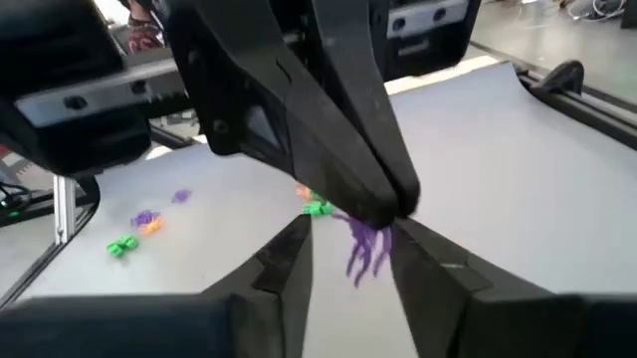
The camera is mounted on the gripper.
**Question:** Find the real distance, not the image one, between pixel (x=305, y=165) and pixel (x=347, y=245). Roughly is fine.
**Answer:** 24 cm

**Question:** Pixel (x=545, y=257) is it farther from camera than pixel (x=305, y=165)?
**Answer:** yes

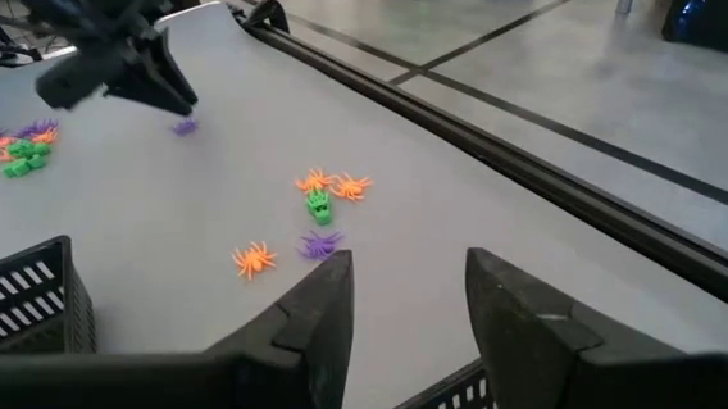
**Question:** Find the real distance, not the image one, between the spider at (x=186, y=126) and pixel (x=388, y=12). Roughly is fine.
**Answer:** 292 cm

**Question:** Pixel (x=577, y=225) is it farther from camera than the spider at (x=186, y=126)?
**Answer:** no

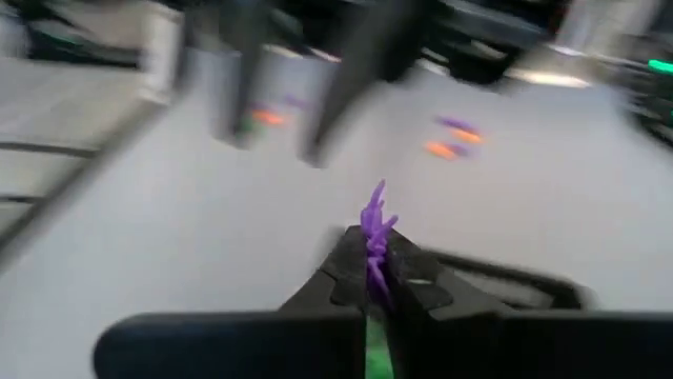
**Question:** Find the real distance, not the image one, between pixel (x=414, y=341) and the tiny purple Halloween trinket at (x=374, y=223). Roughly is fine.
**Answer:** 4 cm

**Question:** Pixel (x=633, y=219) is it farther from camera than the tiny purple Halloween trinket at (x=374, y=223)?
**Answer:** yes

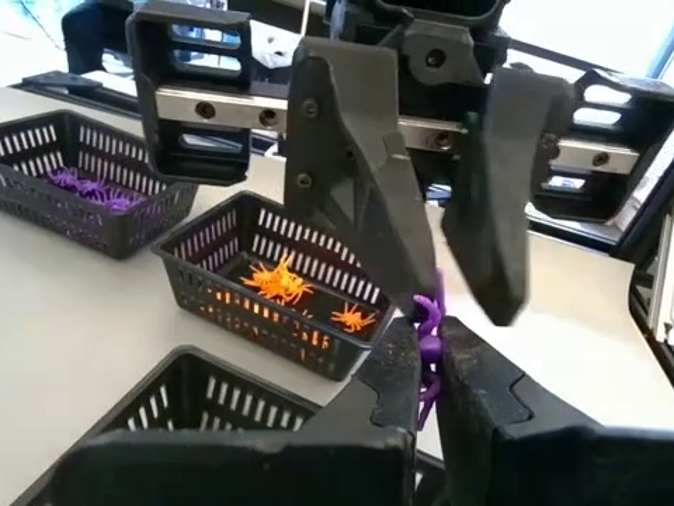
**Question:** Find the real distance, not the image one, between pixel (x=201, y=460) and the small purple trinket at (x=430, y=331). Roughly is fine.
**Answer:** 6 cm

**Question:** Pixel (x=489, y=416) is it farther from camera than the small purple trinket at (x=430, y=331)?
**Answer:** no

